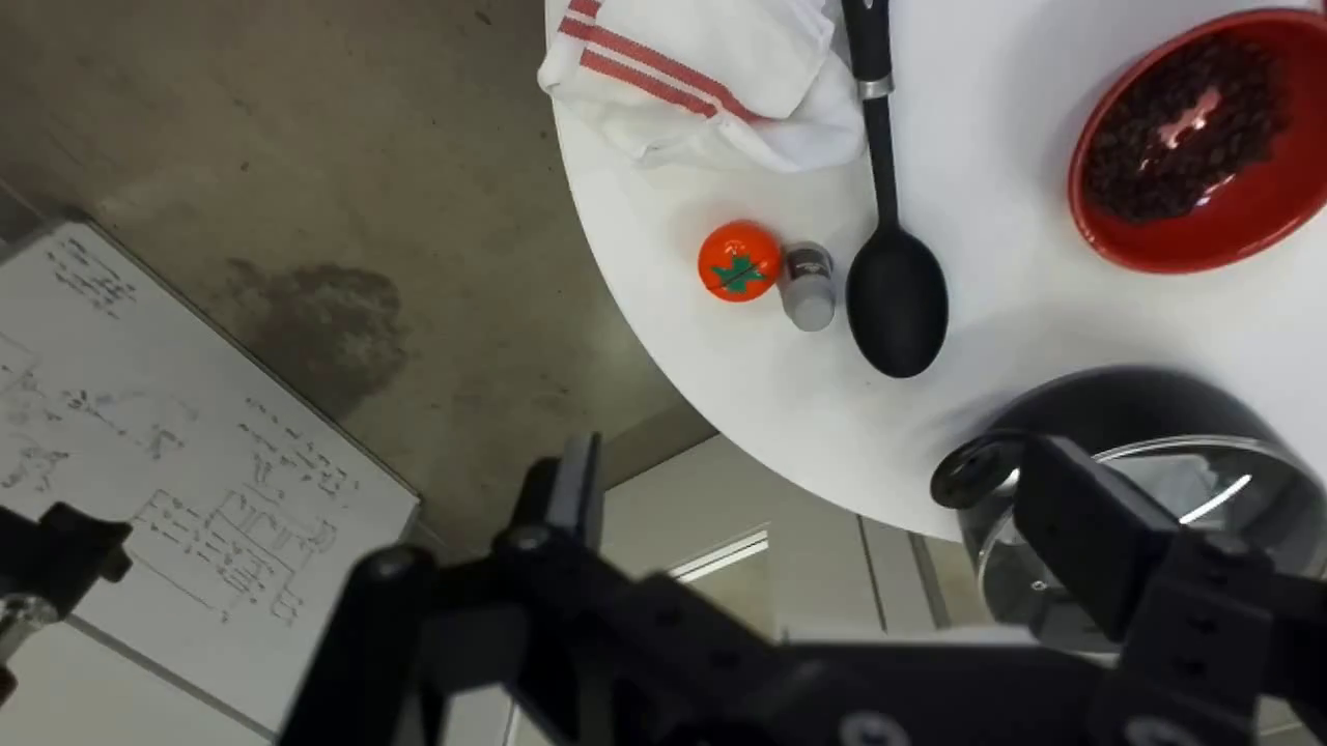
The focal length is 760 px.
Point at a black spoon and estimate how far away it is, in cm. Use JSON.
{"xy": [899, 300], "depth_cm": 54.4}
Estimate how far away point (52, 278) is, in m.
1.324
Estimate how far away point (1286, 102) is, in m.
0.474
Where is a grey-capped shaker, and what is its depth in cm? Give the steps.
Location: (808, 288)
Opposite edges: (779, 290), (834, 283)
Size in the image = sqrt((834 - 779)^2 + (290 - 283)^2) = 55 px
Real size: about 3.8 cm
Depth = focal length * real size / size in the image = 760 * 3.8 / 55 = 52.5 cm
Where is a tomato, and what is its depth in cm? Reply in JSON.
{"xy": [740, 260], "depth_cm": 53.7}
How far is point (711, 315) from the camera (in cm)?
61.4
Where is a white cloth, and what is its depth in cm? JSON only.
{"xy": [714, 72], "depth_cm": 47.9}
